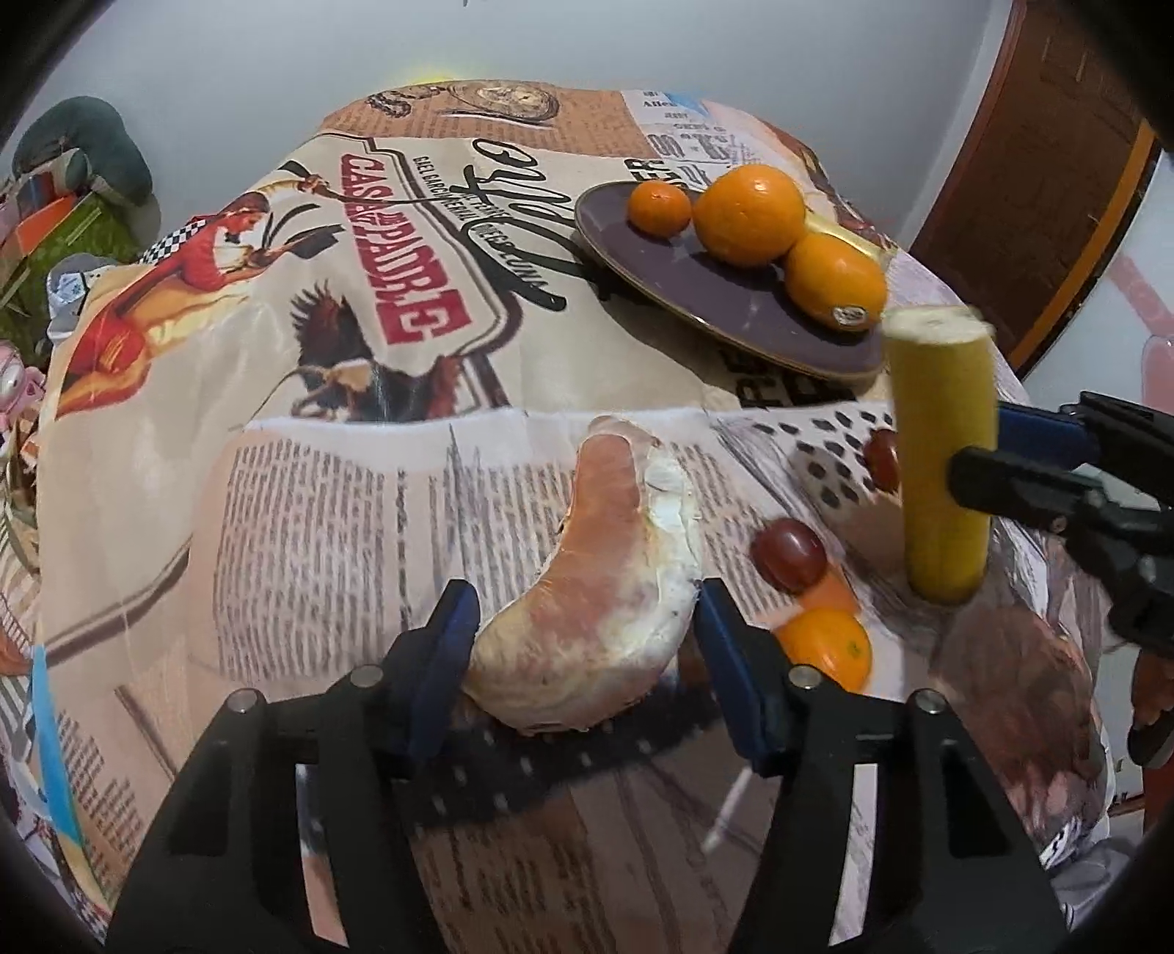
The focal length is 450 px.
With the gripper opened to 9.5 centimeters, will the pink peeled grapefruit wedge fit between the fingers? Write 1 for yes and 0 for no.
1
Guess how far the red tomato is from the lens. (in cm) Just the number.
16.7
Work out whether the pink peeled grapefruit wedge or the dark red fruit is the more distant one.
dark red fruit
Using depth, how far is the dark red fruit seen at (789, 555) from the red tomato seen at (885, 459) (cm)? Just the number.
8.2
